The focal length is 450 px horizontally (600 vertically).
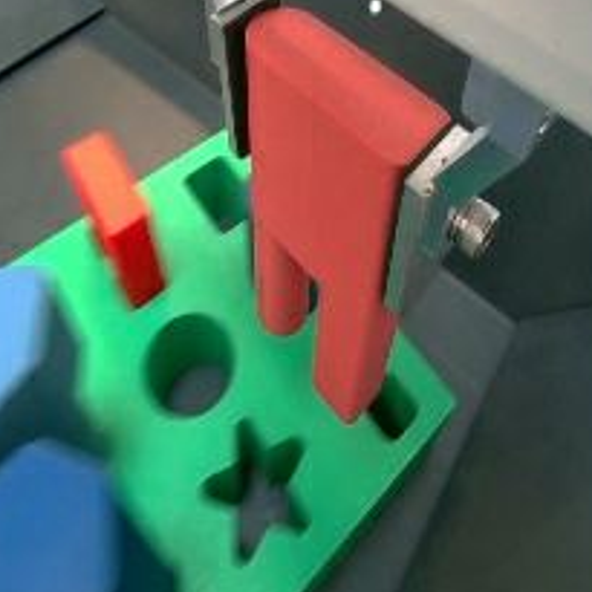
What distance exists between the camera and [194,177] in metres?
0.337

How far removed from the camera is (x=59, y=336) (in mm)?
173

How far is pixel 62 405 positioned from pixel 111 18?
43.6 centimetres

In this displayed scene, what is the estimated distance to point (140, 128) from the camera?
1.392 feet

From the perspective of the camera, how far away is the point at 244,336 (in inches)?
10.75

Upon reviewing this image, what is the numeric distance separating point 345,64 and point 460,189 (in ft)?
0.144

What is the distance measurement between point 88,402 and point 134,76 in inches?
11.86

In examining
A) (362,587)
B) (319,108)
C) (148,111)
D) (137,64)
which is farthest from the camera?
(137,64)

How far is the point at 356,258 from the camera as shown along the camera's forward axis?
0.132m

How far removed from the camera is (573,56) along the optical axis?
0.209 feet

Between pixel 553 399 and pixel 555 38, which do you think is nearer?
pixel 555 38

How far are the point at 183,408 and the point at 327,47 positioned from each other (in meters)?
0.219

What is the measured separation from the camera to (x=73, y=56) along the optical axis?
46.9 centimetres

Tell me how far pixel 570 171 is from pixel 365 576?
8.82 inches

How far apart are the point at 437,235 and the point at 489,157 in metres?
0.019

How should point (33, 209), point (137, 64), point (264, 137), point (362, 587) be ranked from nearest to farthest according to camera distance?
point (264, 137), point (362, 587), point (33, 209), point (137, 64)

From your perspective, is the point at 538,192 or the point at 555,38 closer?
the point at 555,38

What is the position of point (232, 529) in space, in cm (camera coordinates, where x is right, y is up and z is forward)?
(-3.2, -8.7, 22.5)

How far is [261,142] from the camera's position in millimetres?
146

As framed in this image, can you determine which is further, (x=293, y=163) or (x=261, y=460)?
(x=261, y=460)

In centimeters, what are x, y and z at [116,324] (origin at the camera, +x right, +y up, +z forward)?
(-10.8, -1.3, 27.4)

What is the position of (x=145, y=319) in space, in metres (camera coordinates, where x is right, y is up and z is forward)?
(-0.092, -0.011, 0.276)

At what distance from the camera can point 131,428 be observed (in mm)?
246
